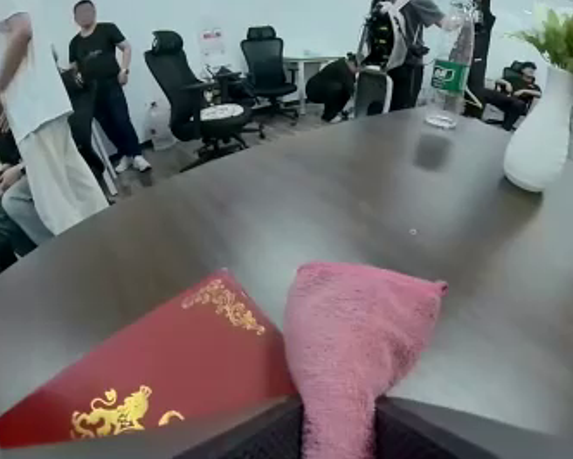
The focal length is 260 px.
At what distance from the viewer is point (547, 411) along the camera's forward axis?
0.317 ft

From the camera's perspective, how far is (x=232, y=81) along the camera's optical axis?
7.087 ft

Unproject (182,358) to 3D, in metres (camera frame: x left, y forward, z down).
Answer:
(0.059, 0.130, 0.068)

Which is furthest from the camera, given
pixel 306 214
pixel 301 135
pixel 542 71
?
pixel 542 71

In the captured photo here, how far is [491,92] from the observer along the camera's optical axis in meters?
2.76

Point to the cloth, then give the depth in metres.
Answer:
(342,347), 0.094 metres

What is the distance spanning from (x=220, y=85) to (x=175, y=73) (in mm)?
395

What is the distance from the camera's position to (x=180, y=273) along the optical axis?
0.823 feet

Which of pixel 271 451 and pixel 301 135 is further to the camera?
pixel 301 135

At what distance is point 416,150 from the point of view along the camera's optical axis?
454mm

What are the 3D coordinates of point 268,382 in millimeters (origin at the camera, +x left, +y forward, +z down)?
(11, 113, 73)

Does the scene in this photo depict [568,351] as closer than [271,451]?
No

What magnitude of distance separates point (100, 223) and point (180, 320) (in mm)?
293

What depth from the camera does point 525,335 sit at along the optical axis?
0.15 meters

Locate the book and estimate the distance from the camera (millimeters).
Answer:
[140, 378], 123 millimeters

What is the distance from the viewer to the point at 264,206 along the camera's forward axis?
0.33 meters

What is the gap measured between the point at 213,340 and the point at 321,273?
0.07m

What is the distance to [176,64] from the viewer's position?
178.9 centimetres

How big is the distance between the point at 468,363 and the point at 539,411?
0.07 metres
